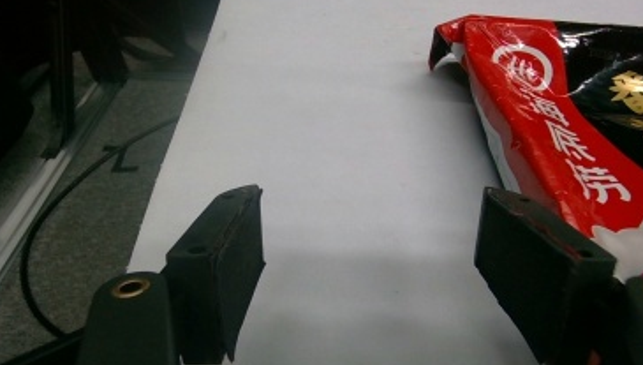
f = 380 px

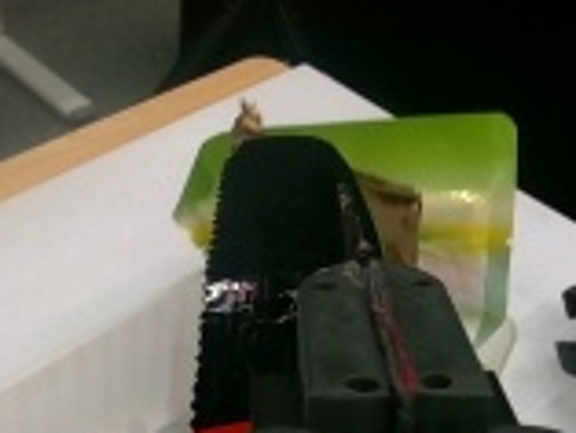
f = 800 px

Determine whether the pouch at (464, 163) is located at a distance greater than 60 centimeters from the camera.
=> no
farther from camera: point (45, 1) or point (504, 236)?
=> point (45, 1)
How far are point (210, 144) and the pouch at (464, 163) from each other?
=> 10.8 centimeters
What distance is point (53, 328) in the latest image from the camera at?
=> 45.1 centimeters
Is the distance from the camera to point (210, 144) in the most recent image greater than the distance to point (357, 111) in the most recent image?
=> no
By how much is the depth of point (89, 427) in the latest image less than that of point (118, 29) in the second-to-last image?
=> 81.6 centimeters
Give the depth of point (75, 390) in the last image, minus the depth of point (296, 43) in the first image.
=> 12.1 centimeters
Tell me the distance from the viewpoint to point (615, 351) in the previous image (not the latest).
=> 6.0 centimeters
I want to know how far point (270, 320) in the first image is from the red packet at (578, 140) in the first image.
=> 12.8 centimeters
